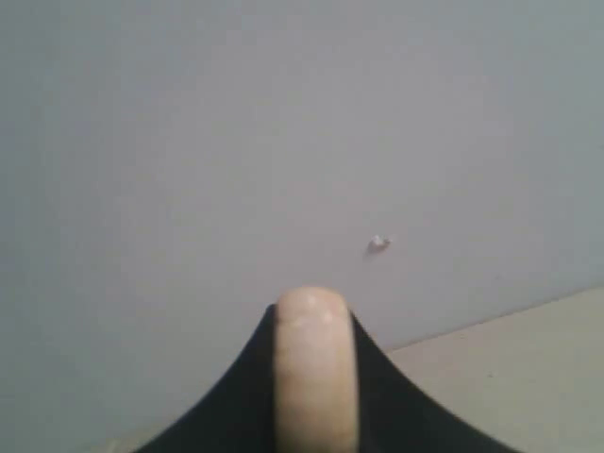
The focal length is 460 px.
- Tell me how far into the scene the spot at (235, 66) sits, measured from the camera. I need it in centimetres. Round it.
= 42
- How much farther from the camera is the spot at (413, 187) than the spot at (582, 95) (centimetres)? Round it.
= 6
- Tell me which of the spot at (165, 311) and the spot at (98, 118) is more distant from the lens.
= spot at (165, 311)
- Is the spot at (567, 24) out past 30 centimeters from the camera? Yes or no?
= yes
- What depth would a depth sensor at the camera report for the spot at (87, 280) (centimetres)? Round it.
= 58
